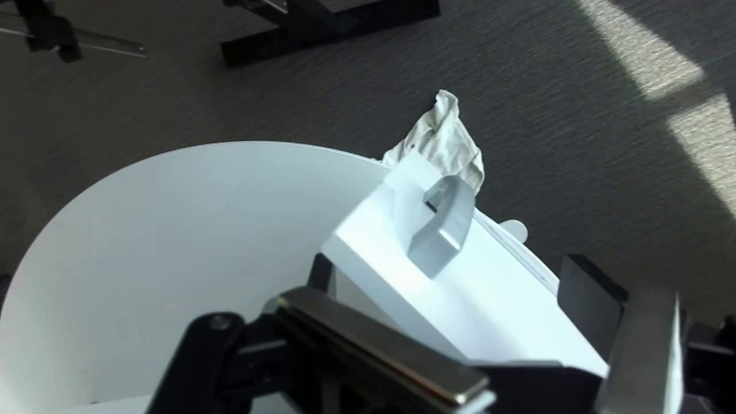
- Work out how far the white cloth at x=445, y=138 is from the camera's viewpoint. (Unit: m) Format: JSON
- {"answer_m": 1.24}
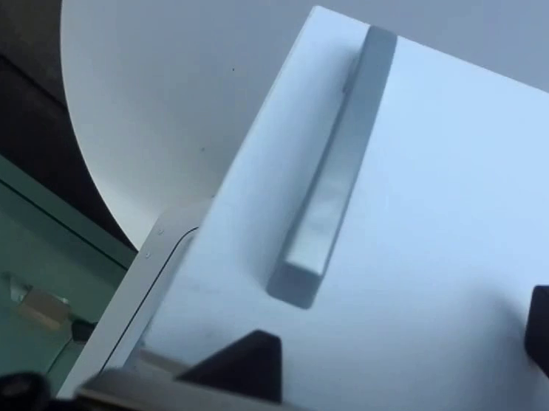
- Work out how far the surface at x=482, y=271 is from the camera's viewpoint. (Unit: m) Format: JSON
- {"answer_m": 0.18}
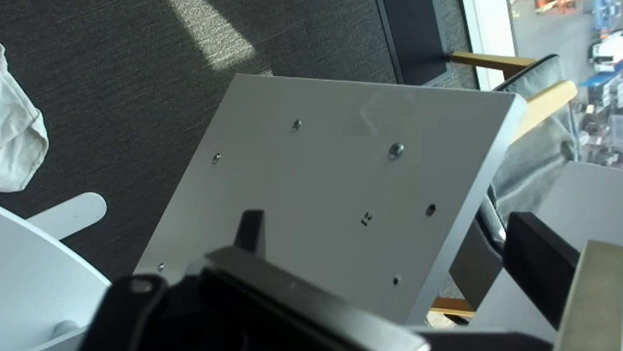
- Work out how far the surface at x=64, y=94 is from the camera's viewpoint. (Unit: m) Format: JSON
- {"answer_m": 1.12}
